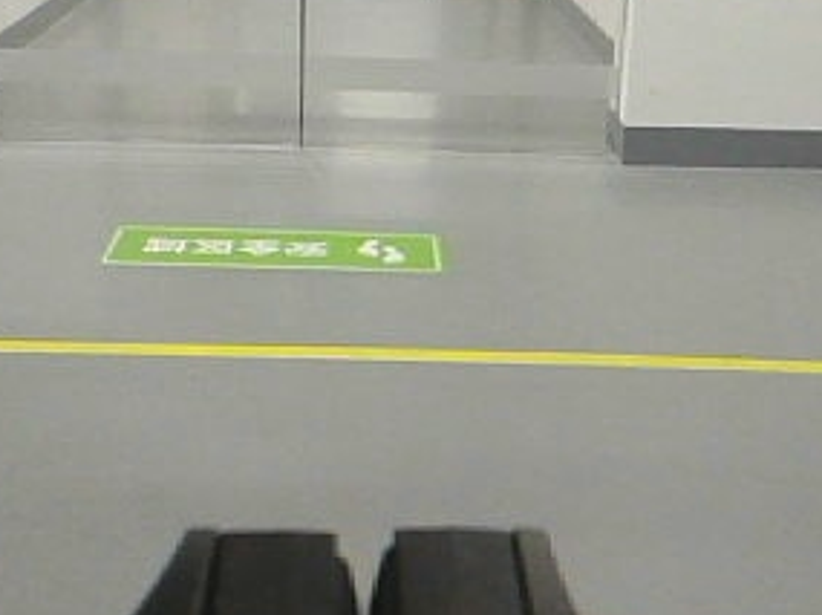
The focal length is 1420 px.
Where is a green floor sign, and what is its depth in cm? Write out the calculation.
Location: (252, 249)
Edges: (111, 244), (440, 253)
Apparent size = √((440 − 111)² + (253 − 244)²) = 329 px
Actual size ≈ 74.6 cm
Distance from the camera = focal length × actual size ÷ apparent size = 1420 × 74.6 ÷ 329 = 322.0 cm
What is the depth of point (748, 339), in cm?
275.4
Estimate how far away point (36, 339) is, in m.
2.675
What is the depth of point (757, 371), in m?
2.611
